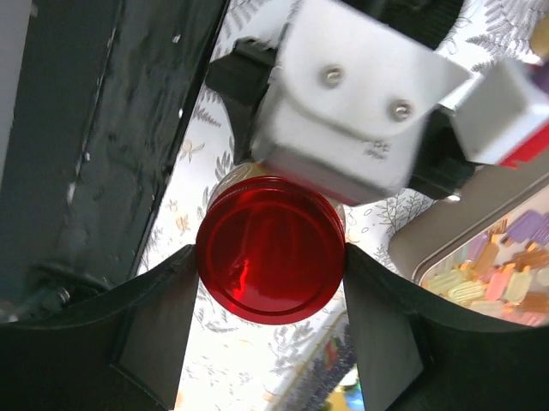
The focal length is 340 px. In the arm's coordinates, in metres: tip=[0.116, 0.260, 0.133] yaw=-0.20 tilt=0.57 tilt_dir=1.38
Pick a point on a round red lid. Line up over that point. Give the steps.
Round red lid: at (270, 248)
Spot straight below the gripper: (271, 252)
Gap right in the image ~ 0.000 m
Gap up in the image ~ 0.007 m
Image right, in the arm's axes = (cos(yaw), sin(yaw)) = (cos(-0.20), sin(-0.20)) = (0.980, -0.199)
Image up, in the arm's axes = (-sin(yaw), cos(yaw)) = (0.199, 0.980)
Move = gap right * image right + gap up * image up = 0.000 * (0.980, -0.199) + 0.007 * (0.199, 0.980) = (0.001, 0.007) m
Goal = tip + move = (0.116, 0.260) + (0.001, 0.007) = (0.117, 0.267) m
Distance to move = sqrt(0.001**2 + 0.007**2) = 0.007 m
Lined up before the move (within 0.02 m)? 0.007 < 0.02, so yes
